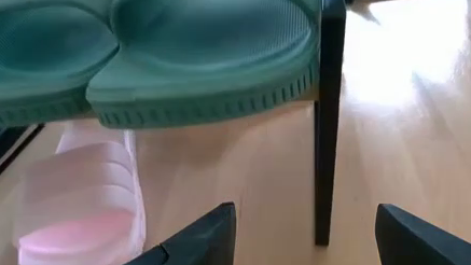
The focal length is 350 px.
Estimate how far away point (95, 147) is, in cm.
31.1
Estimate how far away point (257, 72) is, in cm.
14.3
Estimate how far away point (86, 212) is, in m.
0.288
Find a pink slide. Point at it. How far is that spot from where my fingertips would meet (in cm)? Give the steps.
Where the fingertips would meet: pixel (309, 221), depth: about 11.0 cm
Pink slide: pixel (81, 214), depth: about 28.7 cm
Forward = object depth - fingertip depth = 28.7 - 11.0 = 17.7 cm
Right of the fingertips: about -17.2 cm
Down from the fingertips: about 2.6 cm
Total distance = sqrt(forward^2 + right^2 + down^2) = sqrt(17.7^2 + (-17.2)^2 + 2.6^2) = 24.8 cm
